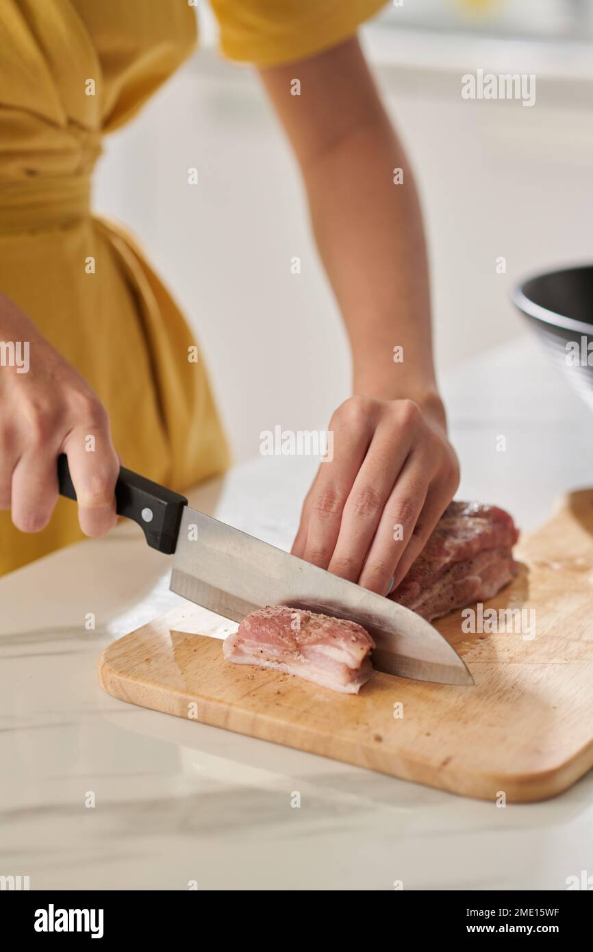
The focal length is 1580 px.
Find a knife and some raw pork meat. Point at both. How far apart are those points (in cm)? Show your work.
Knife: at (272, 579), depth ≈ 84.6 cm
Raw pork meat: at (305, 646), depth ≈ 80.3 cm
Offset across the image ≈ 3.6 cm
Depth offset = 84.6 - 80.3 = 4.3 cm
Straight-line distance = √(offset across the image² + depth offset²) = √(3.6² + 4.3²) = 5.6 cm
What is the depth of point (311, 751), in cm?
76.4
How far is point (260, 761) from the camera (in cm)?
75.8
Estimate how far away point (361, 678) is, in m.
0.801
